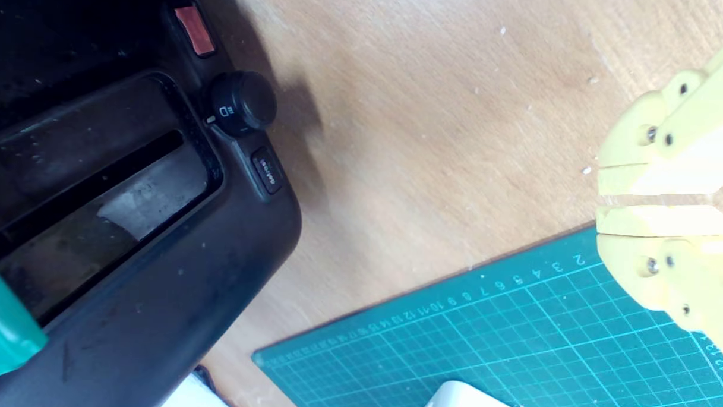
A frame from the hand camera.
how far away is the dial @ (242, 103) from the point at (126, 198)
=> 8.4 cm
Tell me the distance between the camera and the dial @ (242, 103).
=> 26.2 cm
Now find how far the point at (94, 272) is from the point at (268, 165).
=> 12.7 cm
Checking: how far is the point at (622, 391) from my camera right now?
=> 34.0 cm
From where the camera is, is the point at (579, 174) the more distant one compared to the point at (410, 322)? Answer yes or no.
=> No
